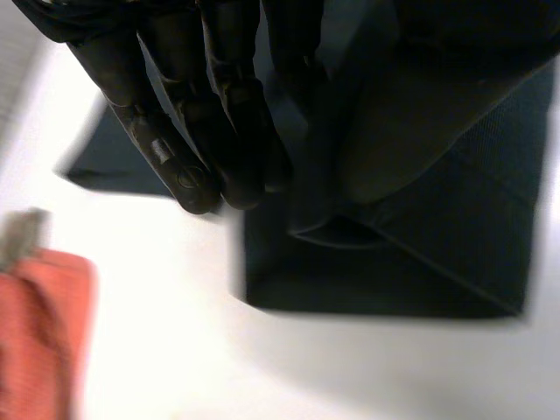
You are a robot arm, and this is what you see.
<question>Estimate depth: the orange cloth near <36, 332>.</question>
<answer>The depth is 30.2 centimetres.</answer>
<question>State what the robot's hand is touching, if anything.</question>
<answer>The hand appears to be touching or pinching a fold of dark fabric.</answer>
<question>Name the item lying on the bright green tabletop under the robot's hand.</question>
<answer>The surface is whitish, not green; dark fabric lies on it.</answer>
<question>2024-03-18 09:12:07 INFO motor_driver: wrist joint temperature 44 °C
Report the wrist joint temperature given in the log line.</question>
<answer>44 °C</answer>
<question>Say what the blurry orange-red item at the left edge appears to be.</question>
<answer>It looks like a piece of orange-red cloth, though it is blurry.</answer>
